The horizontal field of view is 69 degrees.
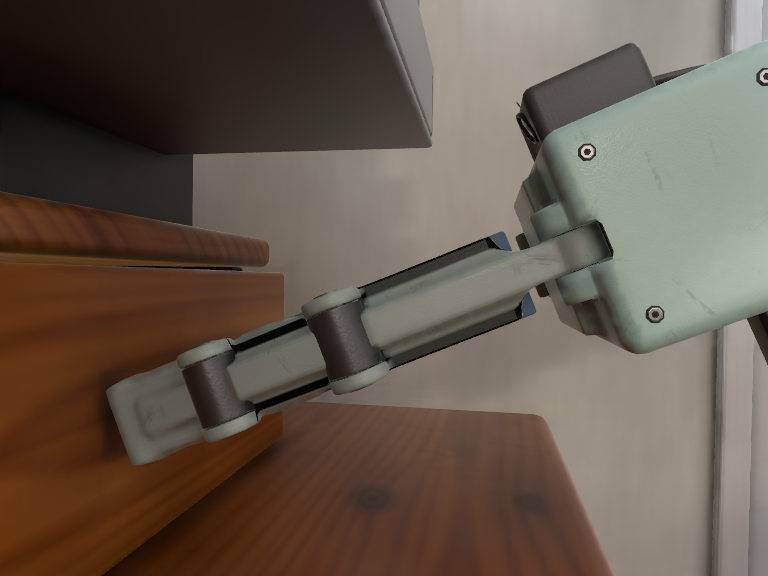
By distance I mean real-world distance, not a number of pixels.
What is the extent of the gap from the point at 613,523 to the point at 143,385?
0.53 metres

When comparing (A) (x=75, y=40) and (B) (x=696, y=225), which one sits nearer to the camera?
(B) (x=696, y=225)

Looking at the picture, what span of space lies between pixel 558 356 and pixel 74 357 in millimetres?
478

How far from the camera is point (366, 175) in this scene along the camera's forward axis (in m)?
0.59

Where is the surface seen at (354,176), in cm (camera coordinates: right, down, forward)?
(-3.1, -11.8, 58.9)

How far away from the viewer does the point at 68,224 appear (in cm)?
18.0

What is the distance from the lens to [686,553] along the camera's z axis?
536 millimetres

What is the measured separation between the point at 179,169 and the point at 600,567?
292 millimetres

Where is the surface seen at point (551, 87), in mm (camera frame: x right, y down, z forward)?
(50, -60, 166)

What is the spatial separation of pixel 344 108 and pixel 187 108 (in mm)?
63

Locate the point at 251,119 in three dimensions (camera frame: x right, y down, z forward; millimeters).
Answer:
(-56, -71, 237)

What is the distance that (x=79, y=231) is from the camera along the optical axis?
0.18 m

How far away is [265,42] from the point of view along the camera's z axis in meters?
0.16

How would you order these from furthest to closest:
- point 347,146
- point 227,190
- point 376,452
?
point 227,190
point 376,452
point 347,146

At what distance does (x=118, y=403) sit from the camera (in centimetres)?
16.5

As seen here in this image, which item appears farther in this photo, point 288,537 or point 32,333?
point 288,537

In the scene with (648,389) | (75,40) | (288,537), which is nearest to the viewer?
(75,40)

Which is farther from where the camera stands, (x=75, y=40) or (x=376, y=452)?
(x=376, y=452)

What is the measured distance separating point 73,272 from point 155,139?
0.14m

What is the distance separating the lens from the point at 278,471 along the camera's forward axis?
27.7 cm

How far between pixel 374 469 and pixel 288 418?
0.12m

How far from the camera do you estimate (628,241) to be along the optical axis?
13.3cm

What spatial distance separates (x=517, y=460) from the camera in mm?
299
